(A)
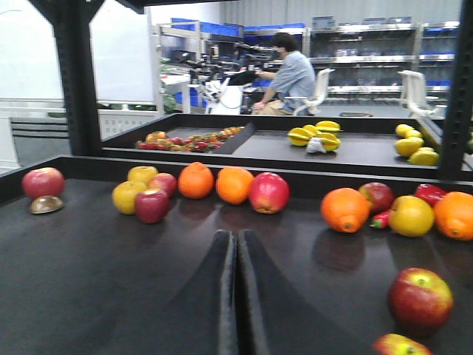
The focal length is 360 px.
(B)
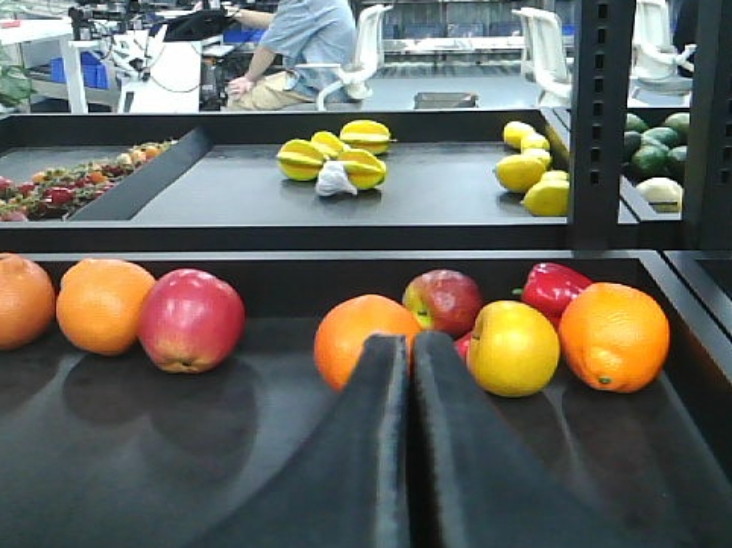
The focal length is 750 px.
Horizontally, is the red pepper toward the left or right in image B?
right
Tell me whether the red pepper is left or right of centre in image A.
right
